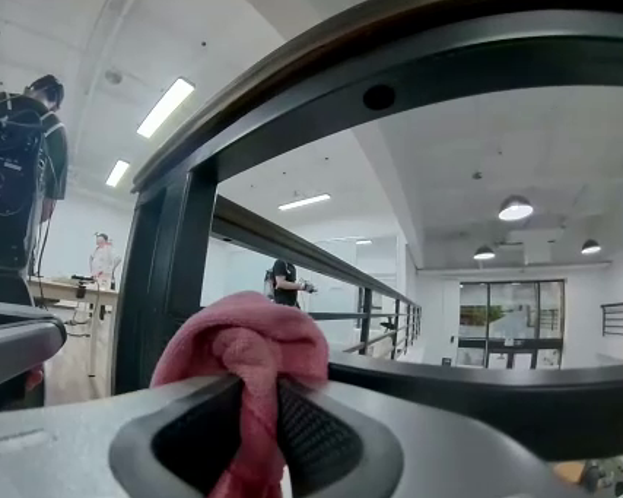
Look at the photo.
the point at (191, 269) z distance from camera	18.8 centimeters
farther object (the point at (218, 219) | the point at (365, 148))	The point at (365, 148)
the point at (445, 267) z distance from camera	601.8 centimeters
sensor-to-point at (213, 189) distance	21.6 centimeters
d(the point at (191, 269), the point at (365, 148))	191.0 centimeters
